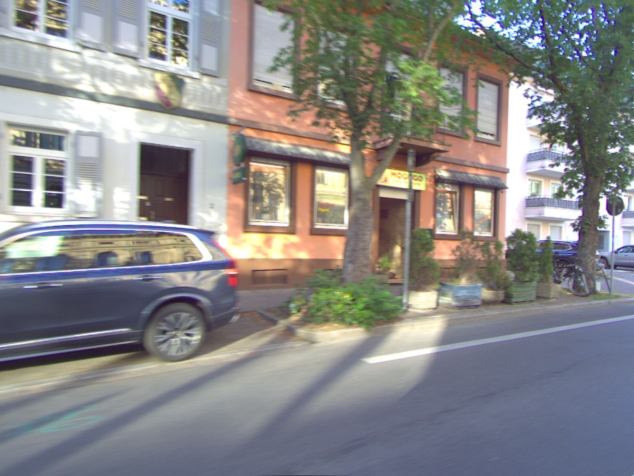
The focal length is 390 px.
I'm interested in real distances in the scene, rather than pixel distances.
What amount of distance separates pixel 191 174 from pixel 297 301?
422cm

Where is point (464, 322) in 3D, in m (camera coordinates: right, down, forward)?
(3.12, 1.71, 8.31)

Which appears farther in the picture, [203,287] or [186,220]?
[186,220]

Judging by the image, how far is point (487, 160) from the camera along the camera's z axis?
1520 cm

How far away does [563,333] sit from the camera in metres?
7.23

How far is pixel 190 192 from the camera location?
31.4 ft

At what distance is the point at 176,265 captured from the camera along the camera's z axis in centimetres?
517

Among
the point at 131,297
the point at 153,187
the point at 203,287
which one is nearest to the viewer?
the point at 131,297

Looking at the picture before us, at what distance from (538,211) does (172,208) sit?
21.2 m

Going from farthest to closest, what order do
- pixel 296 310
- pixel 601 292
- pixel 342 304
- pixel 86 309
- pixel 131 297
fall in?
pixel 601 292 → pixel 296 310 → pixel 342 304 → pixel 131 297 → pixel 86 309

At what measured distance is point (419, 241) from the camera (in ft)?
27.6

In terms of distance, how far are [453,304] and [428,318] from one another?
1156 mm

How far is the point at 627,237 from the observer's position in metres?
31.4

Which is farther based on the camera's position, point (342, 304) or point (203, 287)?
point (342, 304)

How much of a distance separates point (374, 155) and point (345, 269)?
18.8ft

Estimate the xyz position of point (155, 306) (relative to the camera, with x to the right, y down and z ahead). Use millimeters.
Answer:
(-2064, 842, 4921)

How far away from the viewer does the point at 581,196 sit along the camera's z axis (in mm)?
12456

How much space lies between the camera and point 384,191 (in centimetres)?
1270

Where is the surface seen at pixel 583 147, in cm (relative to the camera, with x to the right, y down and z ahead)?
(792, -257, 1184)

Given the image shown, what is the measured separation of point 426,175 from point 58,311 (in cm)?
1168

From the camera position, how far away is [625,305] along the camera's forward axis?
11.0 meters

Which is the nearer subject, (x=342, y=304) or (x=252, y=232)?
(x=342, y=304)

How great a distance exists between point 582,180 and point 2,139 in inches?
604
